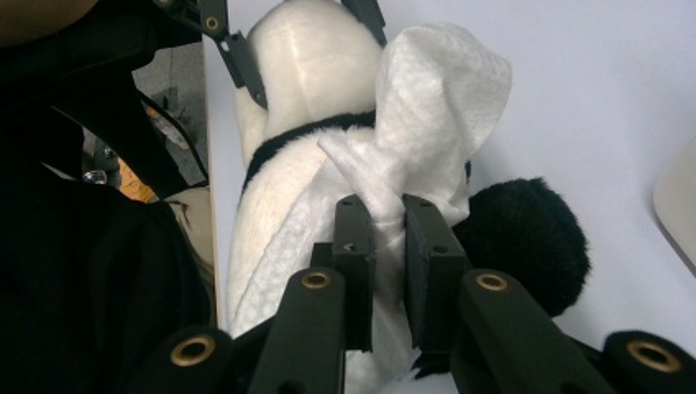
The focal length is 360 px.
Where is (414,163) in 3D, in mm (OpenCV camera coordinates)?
(20, -10, 105)

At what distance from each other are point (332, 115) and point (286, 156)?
0.03 meters

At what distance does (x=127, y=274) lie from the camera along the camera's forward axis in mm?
339

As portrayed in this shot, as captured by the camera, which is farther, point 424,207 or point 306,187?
point 306,187

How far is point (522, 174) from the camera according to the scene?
26.0cm

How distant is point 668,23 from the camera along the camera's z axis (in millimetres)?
294

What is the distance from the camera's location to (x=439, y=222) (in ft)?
0.28

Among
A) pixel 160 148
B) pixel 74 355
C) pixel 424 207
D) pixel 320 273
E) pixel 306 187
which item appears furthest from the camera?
pixel 160 148

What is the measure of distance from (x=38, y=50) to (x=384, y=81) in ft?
1.53

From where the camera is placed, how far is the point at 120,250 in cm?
34.6

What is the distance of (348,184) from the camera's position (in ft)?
0.36

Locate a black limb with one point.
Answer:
[521,238]

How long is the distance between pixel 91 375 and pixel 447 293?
1.115 ft

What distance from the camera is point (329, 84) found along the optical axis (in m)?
0.16

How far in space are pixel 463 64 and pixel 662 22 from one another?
32.3cm

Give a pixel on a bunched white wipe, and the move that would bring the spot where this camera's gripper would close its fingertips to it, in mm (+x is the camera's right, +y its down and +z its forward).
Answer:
[435, 105], offset (15, -31, -17)

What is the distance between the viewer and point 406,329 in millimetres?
94

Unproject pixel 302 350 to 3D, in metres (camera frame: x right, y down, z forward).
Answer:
(-0.007, 0.022, 0.051)
